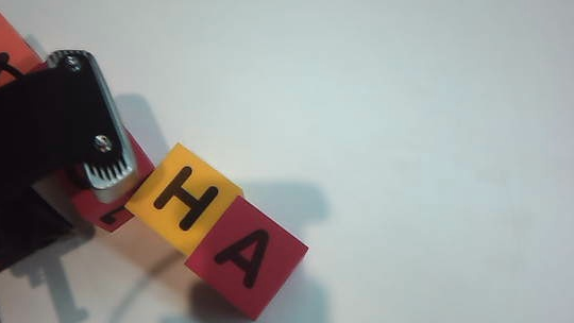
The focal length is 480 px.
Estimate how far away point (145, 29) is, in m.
0.368
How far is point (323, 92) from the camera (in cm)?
34.6
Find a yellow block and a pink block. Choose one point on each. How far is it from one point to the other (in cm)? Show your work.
Yellow block: pixel (183, 213), depth ≈ 27.8 cm
Pink block: pixel (247, 256), depth ≈ 27.0 cm
Offset across the image ≈ 4.4 cm
Depth offset = 27.8 − 27.0 = 0.8 cm
Distance = √(offset across the image² + depth offset²) = √(4.4² + 0.8²) = 4.5 cm
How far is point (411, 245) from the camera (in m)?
0.315
